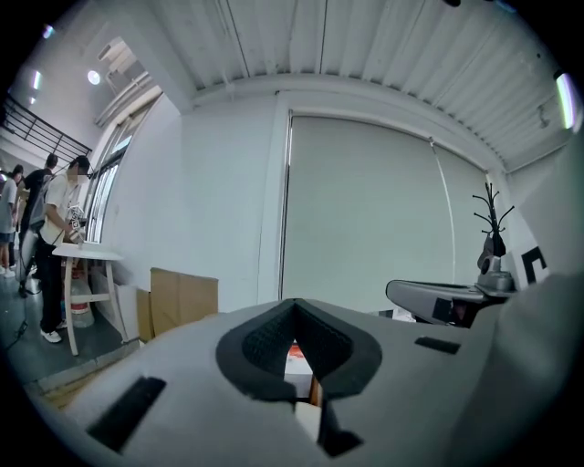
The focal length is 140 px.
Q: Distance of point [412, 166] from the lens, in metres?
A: 1.040 m
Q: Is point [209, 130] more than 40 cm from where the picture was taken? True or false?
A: true
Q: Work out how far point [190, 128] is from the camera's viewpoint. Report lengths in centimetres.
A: 97.3 cm
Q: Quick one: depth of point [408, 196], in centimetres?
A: 100.6 cm
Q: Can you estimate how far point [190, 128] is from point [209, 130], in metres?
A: 0.301 m
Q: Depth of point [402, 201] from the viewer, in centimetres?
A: 100.2 cm
